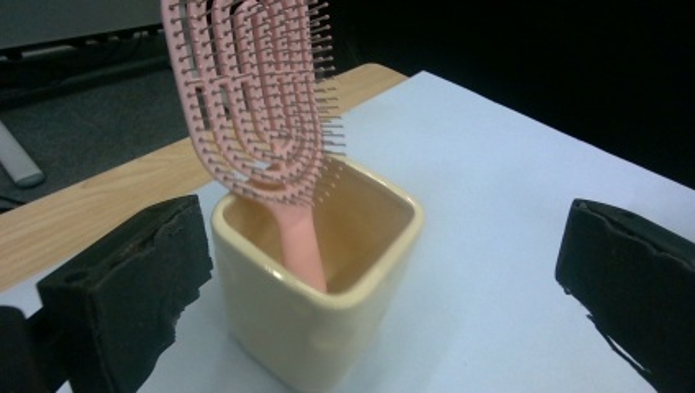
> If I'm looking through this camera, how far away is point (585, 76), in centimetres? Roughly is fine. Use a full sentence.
Point (585, 76) lies at roughly 72 cm from the camera.
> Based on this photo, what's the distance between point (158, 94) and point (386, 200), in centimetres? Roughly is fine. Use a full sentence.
Point (386, 200) lies at a distance from point (158, 94) of about 162 cm.
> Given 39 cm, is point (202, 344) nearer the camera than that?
yes
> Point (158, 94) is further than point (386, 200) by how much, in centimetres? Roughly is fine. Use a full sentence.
The distance from the camera to point (158, 94) exceeds that to point (386, 200) by 132 cm.
